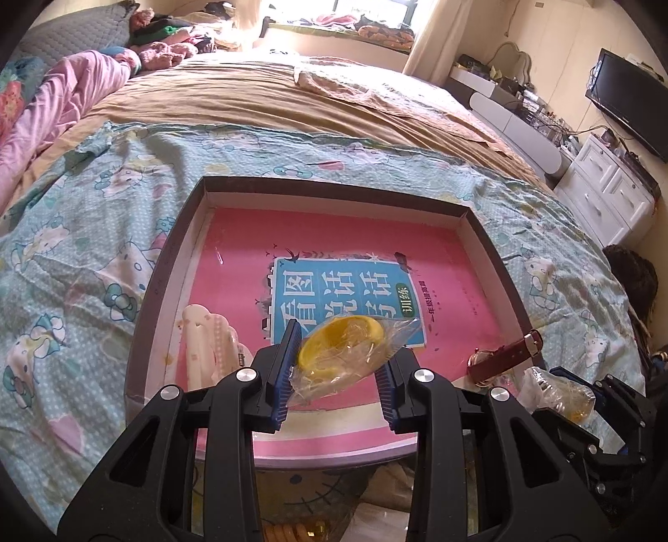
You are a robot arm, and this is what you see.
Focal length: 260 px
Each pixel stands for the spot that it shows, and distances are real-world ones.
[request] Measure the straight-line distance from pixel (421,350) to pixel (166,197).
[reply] My estimate is 29.7 centimetres.
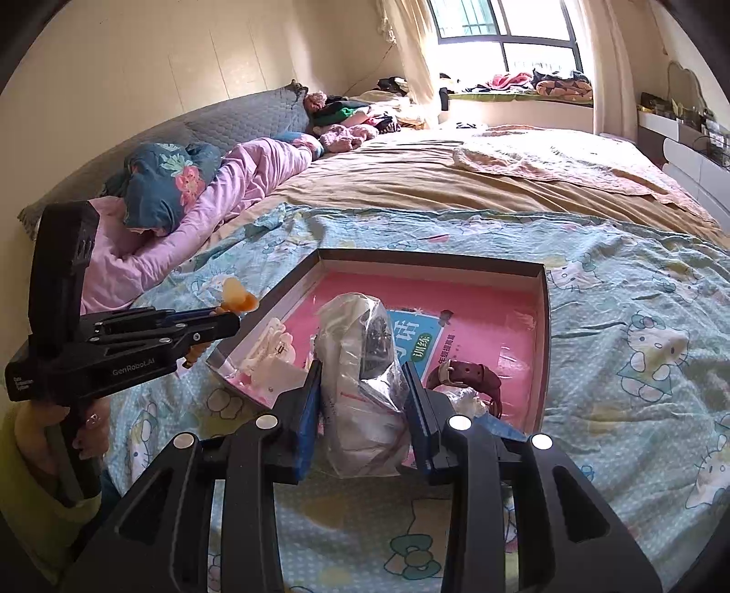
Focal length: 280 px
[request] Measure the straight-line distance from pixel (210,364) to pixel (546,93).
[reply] My estimate is 290.0 centimetres.
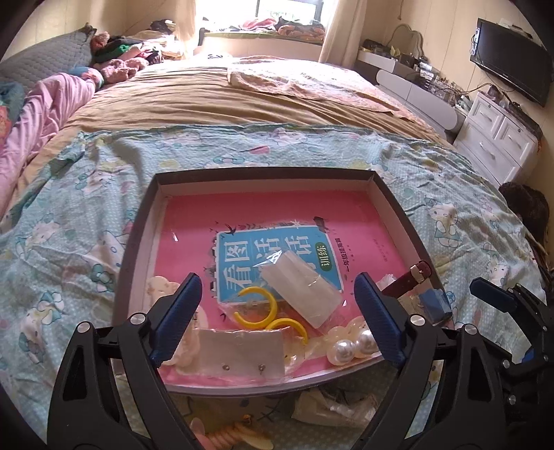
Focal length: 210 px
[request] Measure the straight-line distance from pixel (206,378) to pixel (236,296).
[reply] My estimate is 8.0 centimetres.
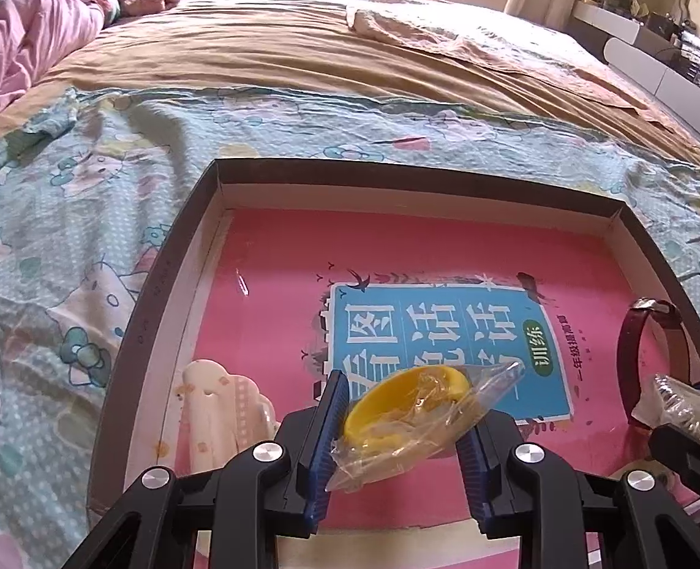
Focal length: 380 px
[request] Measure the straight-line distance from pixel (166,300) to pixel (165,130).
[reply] My estimate is 23.4 centimetres.
